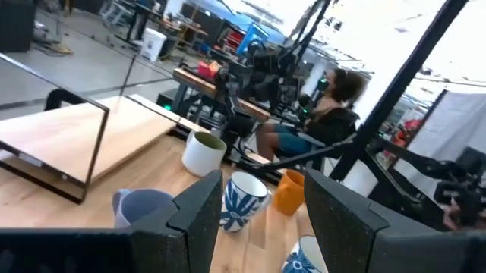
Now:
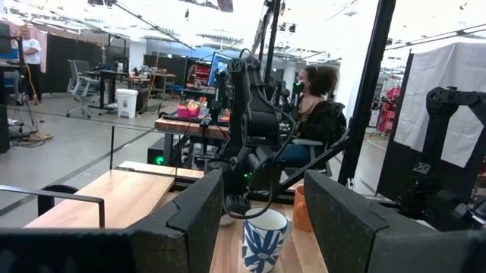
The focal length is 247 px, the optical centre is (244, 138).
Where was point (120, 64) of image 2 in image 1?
[157, 4]
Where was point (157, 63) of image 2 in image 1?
[193, 16]
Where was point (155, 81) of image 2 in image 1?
[186, 33]
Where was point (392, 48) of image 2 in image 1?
[428, 79]
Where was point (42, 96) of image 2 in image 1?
[73, 10]
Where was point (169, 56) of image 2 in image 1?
[207, 13]
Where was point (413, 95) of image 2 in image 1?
[430, 131]
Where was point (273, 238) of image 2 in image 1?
[249, 202]
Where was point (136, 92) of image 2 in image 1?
[164, 37]
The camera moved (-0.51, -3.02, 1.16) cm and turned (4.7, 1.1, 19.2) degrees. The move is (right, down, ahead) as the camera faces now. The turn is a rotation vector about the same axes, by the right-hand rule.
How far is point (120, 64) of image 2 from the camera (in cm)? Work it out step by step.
Same point in image 1: (157, 4)
Lens distortion: small
Without the rotation = (157, 4) rotated by (-4.7, -1.1, -19.2) degrees = (120, 63)
Shift in y = 63 - 64 = -1 px, too small to triangulate
Estimated depth ~ 525.4 cm
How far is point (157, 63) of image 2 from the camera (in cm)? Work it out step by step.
Same point in image 1: (193, 16)
Lens distortion: small
Without the rotation = (193, 16) rotated by (-4.7, -1.1, -19.2) degrees = (157, 63)
Shift in x = 157 - 157 = 0 px, too small to triangulate
Estimated depth ~ 531.2 cm
